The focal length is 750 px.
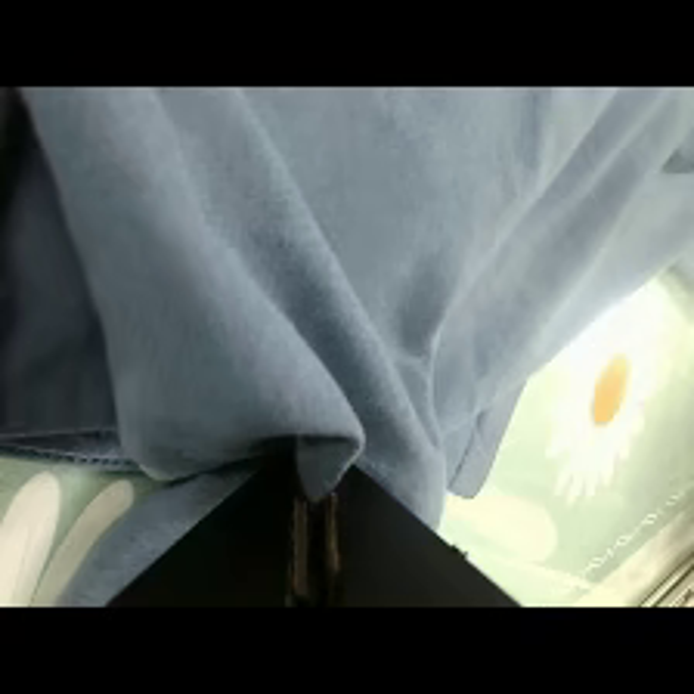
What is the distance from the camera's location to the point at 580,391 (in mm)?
356

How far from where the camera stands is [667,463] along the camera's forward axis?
1.522 ft

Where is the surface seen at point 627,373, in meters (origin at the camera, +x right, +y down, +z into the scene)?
(0.158, 0.007, 0.386)

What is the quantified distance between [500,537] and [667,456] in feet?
0.586

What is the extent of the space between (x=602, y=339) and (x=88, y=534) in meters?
0.260

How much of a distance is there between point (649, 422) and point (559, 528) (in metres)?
0.093

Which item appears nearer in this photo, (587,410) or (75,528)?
(75,528)

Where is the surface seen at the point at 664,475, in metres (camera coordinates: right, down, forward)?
(0.213, 0.073, 0.465)

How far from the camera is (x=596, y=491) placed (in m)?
0.402

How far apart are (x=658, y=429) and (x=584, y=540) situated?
0.085 m

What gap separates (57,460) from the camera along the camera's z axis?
0.584ft

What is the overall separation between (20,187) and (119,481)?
0.258 feet

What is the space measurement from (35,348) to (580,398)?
0.272m

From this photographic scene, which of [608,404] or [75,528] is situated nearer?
[75,528]

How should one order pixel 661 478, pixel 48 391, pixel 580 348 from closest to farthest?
pixel 48 391, pixel 580 348, pixel 661 478

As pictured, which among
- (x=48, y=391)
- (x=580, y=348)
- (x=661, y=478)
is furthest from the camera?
(x=661, y=478)

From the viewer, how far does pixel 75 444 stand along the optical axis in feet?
0.577

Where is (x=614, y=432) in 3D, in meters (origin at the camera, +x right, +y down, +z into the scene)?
(0.155, 0.039, 0.397)

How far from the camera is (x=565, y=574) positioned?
405mm

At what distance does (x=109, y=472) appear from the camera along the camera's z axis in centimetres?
18.8

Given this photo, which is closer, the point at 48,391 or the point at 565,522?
the point at 48,391

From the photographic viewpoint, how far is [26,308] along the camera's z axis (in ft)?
0.515

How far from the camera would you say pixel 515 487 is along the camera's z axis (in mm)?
337
